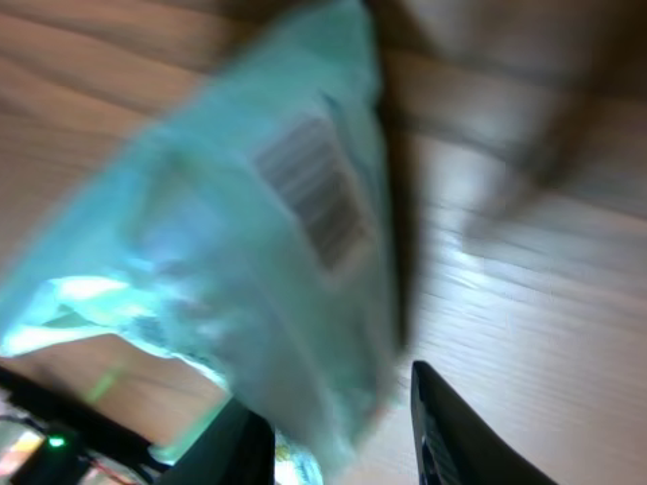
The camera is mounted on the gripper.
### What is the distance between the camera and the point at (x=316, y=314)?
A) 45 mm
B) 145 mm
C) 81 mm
C

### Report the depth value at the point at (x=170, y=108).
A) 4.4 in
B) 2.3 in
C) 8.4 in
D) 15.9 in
A

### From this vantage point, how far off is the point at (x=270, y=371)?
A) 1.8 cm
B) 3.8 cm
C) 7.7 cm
C

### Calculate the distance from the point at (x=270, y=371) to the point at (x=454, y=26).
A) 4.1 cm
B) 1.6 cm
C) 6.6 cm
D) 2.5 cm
C

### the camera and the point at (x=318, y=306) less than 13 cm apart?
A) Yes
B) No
A

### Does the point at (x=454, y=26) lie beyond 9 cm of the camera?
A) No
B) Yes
A

